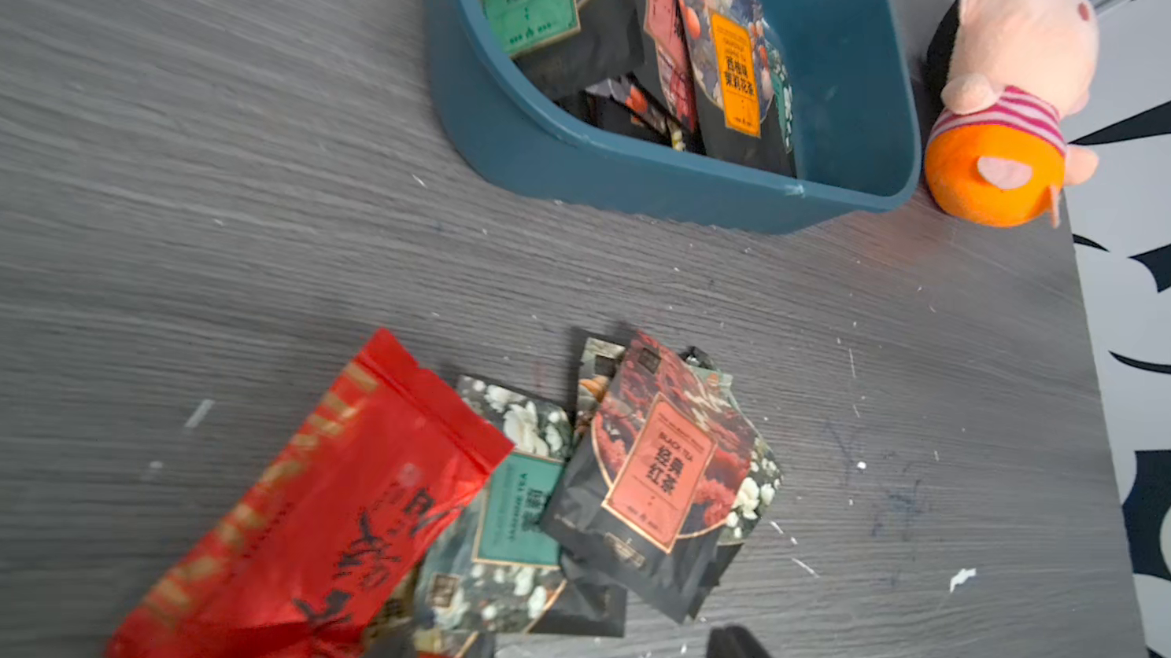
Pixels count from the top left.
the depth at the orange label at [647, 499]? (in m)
The camera is 0.211 meters from the orange label at [647, 499].
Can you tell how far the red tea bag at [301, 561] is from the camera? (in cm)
The camera is 14.7 centimeters from the red tea bag at [301, 561].
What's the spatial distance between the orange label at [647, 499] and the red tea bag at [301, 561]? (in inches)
Approximately 4.9 inches.
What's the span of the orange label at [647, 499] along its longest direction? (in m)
Estimated 0.049 meters.
